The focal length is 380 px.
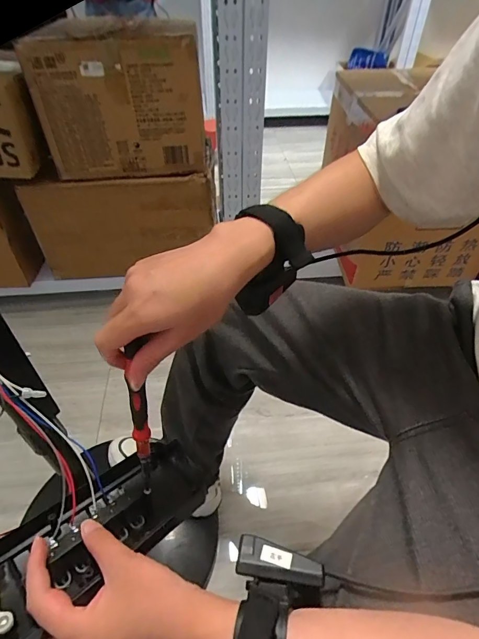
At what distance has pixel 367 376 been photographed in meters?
0.450

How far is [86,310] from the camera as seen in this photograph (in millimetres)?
1278

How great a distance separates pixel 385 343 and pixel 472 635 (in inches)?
11.26

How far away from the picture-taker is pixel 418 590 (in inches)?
11.60

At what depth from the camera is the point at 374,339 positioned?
474 millimetres

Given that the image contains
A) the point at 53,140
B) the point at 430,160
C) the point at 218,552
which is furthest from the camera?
the point at 53,140

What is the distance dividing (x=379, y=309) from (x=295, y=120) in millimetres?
2308

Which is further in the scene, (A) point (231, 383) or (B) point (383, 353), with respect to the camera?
(A) point (231, 383)

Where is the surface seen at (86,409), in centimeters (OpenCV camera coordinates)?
(-40.3, 23.8, 99.6)

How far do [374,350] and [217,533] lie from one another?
56.6cm

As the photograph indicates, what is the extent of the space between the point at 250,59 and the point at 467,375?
0.809 m

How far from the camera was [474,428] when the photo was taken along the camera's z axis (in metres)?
0.355

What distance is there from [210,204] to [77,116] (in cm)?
38.3

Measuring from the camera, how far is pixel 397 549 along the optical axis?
1.054 feet

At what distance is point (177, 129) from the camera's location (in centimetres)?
92.4

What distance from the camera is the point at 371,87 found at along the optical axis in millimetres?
1294

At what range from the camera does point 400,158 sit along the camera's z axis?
1.102 ft

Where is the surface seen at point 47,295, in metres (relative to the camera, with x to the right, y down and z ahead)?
(-0.623, -0.079, 1.226)

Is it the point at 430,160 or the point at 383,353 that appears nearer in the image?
the point at 430,160

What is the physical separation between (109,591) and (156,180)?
911 mm

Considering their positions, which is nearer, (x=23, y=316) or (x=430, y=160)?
(x=430, y=160)

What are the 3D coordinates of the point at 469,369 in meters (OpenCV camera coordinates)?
(0.244, 0.053, 0.402)

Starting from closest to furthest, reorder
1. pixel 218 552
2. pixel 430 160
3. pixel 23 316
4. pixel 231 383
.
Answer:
pixel 430 160 < pixel 231 383 < pixel 218 552 < pixel 23 316
